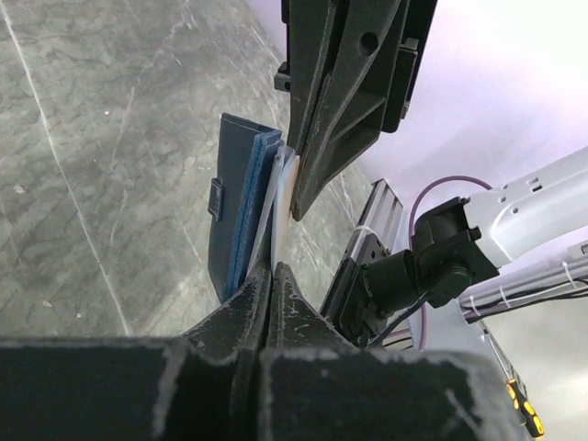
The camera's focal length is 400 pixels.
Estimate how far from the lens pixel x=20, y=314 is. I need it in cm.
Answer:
19.7
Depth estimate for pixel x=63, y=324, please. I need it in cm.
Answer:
21.0
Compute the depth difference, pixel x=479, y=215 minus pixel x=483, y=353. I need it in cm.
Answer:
-34.0
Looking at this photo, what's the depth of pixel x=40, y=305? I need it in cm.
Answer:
20.6
